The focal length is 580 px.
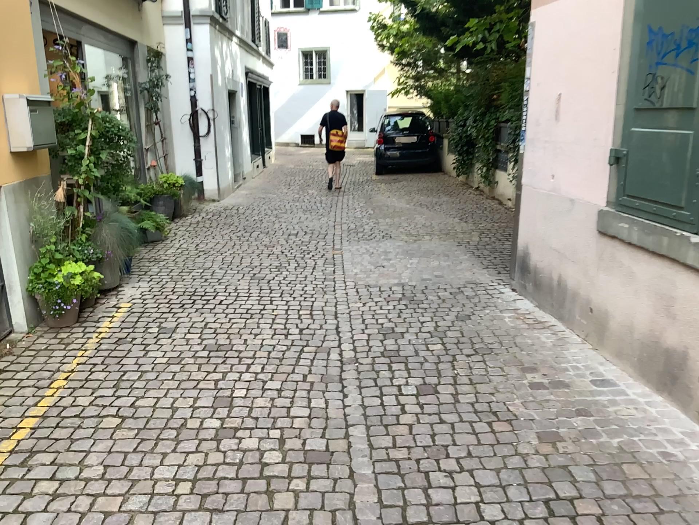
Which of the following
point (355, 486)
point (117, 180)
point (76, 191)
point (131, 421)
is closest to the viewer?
point (355, 486)

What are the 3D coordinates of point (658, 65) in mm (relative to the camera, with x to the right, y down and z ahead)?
(1565, -980, 2893)

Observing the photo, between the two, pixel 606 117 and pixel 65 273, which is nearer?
pixel 606 117

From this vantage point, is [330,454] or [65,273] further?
[65,273]

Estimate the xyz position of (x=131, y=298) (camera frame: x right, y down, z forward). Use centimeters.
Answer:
(-173, 29, 472)

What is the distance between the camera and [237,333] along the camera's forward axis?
3.97 m

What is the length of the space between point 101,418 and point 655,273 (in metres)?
2.90

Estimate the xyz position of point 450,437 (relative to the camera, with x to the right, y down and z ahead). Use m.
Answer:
(0.50, 0.82, 2.71)

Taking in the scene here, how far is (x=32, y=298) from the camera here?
4.00 m

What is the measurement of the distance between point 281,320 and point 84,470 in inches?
77.7

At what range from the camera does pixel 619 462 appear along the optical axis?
248cm

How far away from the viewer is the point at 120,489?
2.32 metres

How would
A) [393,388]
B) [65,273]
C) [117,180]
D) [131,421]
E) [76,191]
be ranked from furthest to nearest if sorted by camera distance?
[117,180] > [76,191] > [65,273] > [393,388] > [131,421]

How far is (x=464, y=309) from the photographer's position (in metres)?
4.48

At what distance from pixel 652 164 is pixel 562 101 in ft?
3.72

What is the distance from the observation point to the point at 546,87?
13.8ft

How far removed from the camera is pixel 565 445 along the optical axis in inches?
103

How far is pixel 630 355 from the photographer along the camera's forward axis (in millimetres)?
3238

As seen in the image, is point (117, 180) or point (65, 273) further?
point (117, 180)

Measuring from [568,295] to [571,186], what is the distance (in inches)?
29.1

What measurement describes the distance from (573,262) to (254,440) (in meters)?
2.41

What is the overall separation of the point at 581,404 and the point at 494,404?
1.44ft

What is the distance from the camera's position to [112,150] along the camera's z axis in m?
4.58
